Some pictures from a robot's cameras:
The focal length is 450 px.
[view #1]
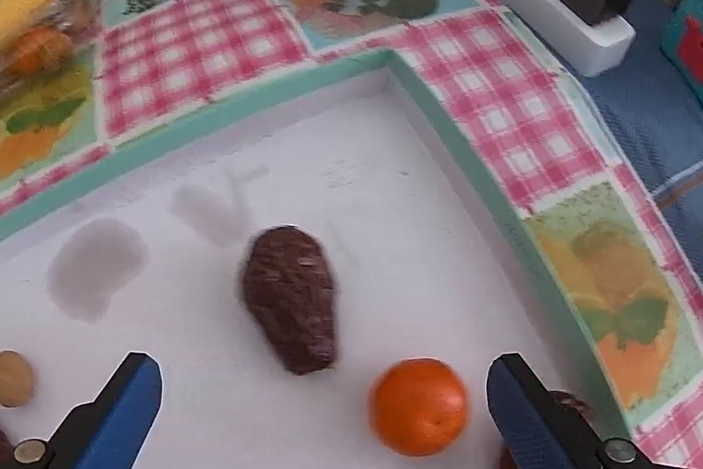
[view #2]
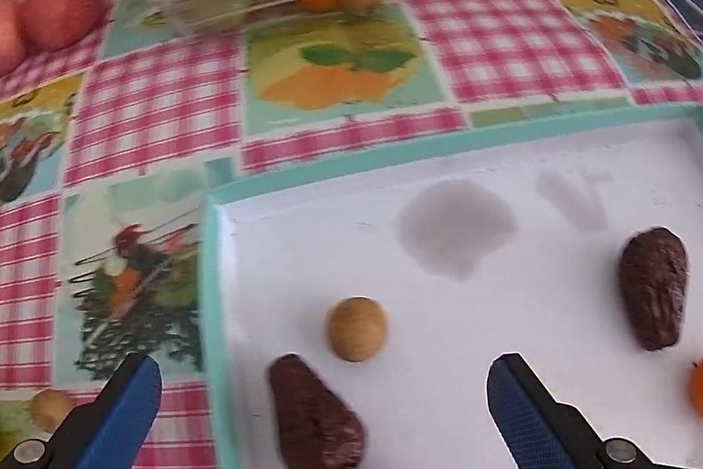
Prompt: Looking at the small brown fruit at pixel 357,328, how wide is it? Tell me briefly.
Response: Maybe 0.025 meters.

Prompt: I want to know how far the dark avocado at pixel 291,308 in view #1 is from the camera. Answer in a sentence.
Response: Its depth is about 0.156 meters.

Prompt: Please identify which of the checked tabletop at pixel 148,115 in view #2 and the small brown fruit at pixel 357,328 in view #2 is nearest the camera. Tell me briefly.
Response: The small brown fruit, it seems.

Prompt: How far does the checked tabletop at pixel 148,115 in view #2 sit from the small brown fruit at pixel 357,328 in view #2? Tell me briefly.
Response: Best guess: 0.189 meters.

